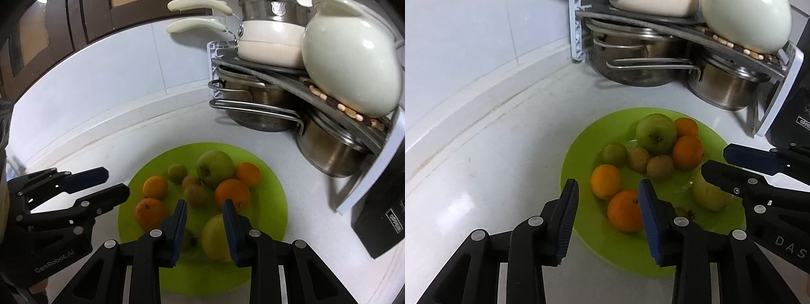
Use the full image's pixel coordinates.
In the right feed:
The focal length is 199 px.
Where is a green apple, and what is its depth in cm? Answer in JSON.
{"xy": [656, 133], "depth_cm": 21.8}
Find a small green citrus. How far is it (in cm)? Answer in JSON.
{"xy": [614, 154], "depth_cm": 21.7}
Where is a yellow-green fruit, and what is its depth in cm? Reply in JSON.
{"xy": [711, 195], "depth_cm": 16.6}
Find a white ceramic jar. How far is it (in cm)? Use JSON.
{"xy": [746, 8], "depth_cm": 16.6}
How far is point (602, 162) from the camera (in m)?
0.230
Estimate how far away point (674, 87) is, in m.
0.368
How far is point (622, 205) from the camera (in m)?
0.162
